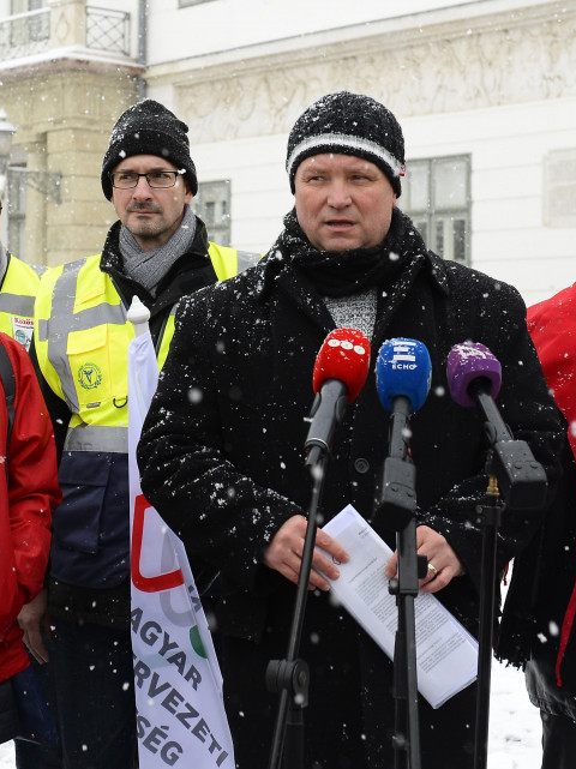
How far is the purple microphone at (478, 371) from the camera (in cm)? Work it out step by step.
Edge pixels: (468, 341), (468, 407)
Real size across the line of sight: about 12.3 cm
Size in pixels = 407 - 341 = 66 px
Focal length: about 1210 px
Distance = focal length * real size / size in pixels = 1210 * 12.3 / 66 = 225.5 cm
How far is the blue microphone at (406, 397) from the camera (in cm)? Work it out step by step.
Edge pixels: (401, 338), (401, 531)
Real size across the line of sight: about 34.4 cm
Size in pixels = 531 - 338 = 193 px
Distance = focal length * real size / size in pixels = 1210 * 34.4 / 193 = 215.7 cm
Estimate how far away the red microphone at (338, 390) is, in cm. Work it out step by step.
Edge pixels: (351, 328), (316, 467)
Real size across the line of sight: about 25.4 cm
Size in pixels = sqrt((351 - 316)^2 + (467 - 328)^2) = 143 px
Distance = focal length * real size / size in pixels = 1210 * 25.4 / 143 = 214.9 cm
